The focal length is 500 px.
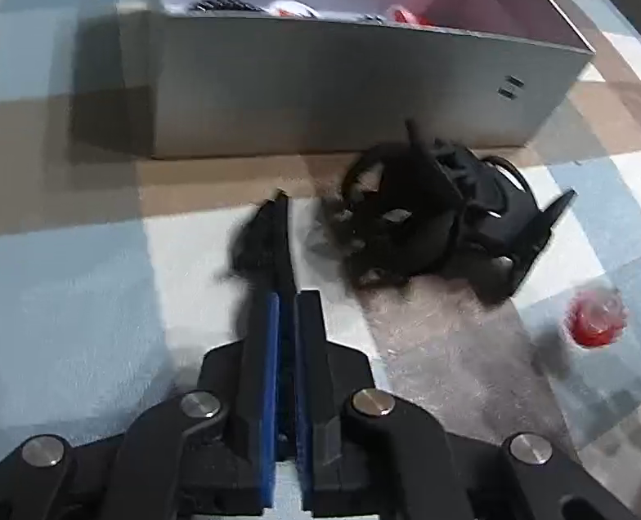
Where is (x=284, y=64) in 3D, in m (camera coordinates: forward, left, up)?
(0.147, 0.011, 0.060)

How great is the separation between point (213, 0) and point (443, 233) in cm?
15.3

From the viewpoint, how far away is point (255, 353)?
97 mm

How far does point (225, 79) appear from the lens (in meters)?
0.146

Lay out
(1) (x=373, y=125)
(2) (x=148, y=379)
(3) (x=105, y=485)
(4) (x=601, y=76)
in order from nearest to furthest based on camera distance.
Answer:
(3) (x=105, y=485)
(2) (x=148, y=379)
(1) (x=373, y=125)
(4) (x=601, y=76)

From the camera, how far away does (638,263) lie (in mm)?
223

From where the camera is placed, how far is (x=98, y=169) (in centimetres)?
16.4

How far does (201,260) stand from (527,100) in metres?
0.153

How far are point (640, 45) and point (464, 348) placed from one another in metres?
0.394

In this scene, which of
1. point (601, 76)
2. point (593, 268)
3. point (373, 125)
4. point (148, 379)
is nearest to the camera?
point (148, 379)

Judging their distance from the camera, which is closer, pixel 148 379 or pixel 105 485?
pixel 105 485

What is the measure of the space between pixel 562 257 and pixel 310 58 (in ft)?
0.466

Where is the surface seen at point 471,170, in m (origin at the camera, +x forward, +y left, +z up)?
(0.158, -0.050, 0.028)

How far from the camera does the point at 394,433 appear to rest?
75 millimetres

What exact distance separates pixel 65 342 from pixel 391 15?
0.753 ft

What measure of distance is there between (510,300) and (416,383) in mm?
56

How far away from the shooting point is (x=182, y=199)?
0.555 feet

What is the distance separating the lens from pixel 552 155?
0.242 m

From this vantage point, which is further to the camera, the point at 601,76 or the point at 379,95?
the point at 601,76

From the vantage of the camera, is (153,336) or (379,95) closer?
(153,336)

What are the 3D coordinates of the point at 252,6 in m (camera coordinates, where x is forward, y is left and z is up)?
(0.217, 0.032, 0.120)

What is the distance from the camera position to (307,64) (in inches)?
5.88

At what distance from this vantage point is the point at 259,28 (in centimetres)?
13.1
